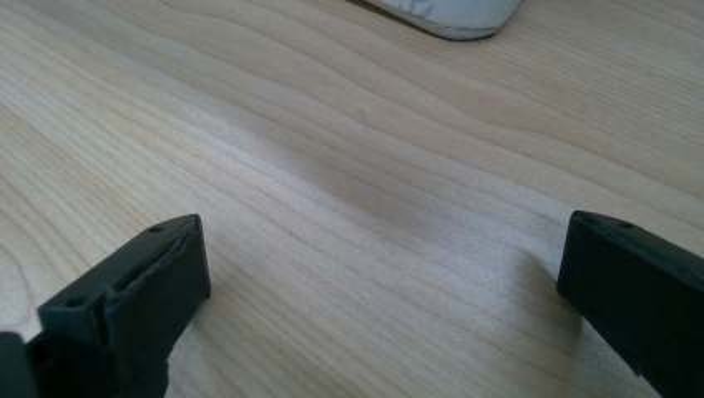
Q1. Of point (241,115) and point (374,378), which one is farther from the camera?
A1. point (241,115)

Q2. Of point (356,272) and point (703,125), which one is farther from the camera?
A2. point (703,125)

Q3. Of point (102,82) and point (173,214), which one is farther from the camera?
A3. point (102,82)

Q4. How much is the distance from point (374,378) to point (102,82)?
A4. 13.7 cm

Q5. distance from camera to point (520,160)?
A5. 11.5 cm

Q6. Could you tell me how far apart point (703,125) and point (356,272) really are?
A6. 12.7 cm

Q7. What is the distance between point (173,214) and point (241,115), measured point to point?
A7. 4.0 cm

